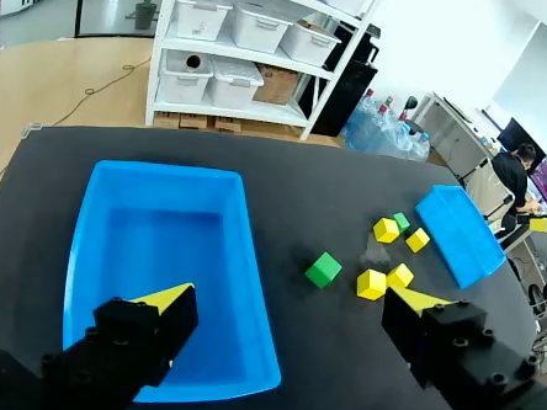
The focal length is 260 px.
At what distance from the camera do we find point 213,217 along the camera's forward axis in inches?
12.91

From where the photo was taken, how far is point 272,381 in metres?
0.17

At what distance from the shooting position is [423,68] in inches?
76.96

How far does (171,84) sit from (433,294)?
1486 millimetres

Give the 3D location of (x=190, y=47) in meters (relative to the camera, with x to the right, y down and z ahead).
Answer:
(-0.439, -0.798, 1.102)

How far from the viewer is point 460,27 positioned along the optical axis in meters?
1.59

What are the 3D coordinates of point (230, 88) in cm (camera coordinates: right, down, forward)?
(-25.6, -67.9, 139.3)

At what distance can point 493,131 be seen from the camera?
87.92 inches

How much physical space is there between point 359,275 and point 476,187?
69.71 inches

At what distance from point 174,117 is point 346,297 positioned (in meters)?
1.50

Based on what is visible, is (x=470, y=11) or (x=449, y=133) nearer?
(x=470, y=11)

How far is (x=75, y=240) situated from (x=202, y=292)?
14.3cm

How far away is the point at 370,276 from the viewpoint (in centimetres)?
31.9

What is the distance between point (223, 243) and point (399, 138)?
1735 millimetres

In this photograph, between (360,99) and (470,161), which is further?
(470,161)

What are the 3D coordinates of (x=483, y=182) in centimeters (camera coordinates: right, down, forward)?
(150.1, -14.3, 141.0)

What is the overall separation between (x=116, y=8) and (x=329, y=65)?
2.29 m

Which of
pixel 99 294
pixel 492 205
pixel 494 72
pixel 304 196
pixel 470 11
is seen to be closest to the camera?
pixel 99 294

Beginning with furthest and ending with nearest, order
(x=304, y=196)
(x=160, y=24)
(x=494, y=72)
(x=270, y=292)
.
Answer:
(x=494, y=72), (x=160, y=24), (x=304, y=196), (x=270, y=292)

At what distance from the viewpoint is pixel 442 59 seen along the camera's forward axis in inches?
74.18

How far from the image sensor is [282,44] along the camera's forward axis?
140.2 centimetres

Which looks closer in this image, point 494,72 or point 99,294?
point 99,294

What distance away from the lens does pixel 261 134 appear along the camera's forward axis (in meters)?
1.71
